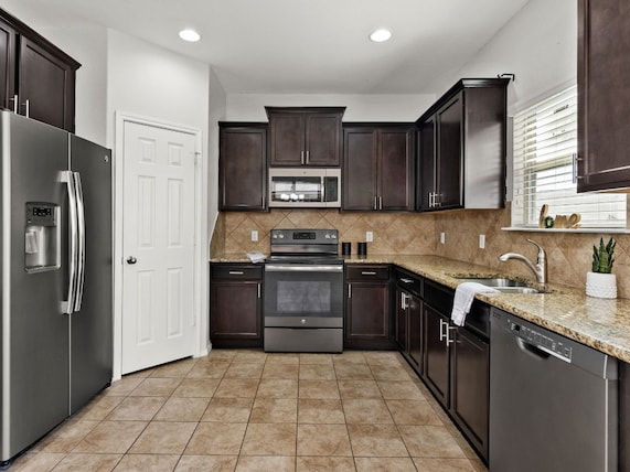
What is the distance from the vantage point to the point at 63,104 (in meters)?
2.65

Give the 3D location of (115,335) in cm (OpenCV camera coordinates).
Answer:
(-158, 79, 283)

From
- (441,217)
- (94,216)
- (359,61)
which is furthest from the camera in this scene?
(441,217)

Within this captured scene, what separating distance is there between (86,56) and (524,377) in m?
3.57

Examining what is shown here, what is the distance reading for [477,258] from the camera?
3.22 metres

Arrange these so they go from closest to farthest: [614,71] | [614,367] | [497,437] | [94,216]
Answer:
[614,367] < [614,71] < [497,437] < [94,216]

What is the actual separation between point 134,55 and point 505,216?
3179 millimetres

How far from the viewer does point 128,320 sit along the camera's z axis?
290cm

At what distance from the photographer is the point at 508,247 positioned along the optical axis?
2737 mm

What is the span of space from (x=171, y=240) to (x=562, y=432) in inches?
113

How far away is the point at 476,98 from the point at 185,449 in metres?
2.96

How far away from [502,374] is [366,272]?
6.66 feet

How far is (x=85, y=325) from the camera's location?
238 cm

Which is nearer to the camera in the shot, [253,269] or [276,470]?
[276,470]

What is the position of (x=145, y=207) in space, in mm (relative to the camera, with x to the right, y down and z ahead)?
(-1410, -233, 2973)

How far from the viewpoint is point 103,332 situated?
260cm

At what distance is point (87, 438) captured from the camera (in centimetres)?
209

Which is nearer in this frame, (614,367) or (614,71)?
(614,367)

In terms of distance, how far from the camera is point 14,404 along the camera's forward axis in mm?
1799

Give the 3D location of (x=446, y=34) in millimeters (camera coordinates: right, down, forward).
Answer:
(1029, -1584, 2923)

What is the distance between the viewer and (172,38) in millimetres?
2921

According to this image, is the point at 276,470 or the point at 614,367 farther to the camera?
the point at 276,470

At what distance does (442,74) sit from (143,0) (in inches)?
110
